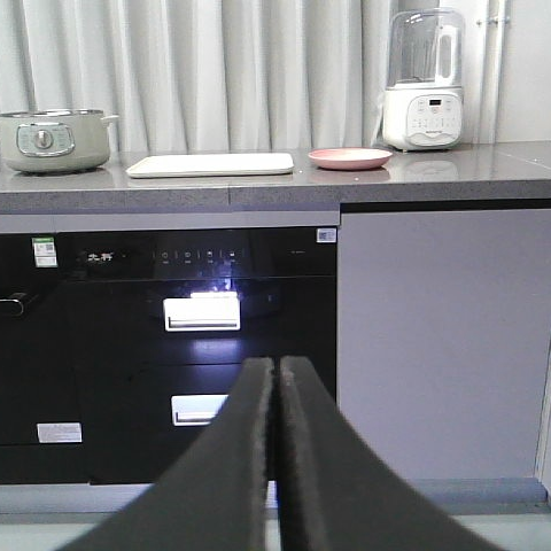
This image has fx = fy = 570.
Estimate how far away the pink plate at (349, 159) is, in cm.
128.1
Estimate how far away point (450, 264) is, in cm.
119.1
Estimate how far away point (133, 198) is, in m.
1.140
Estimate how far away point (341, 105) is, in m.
1.696
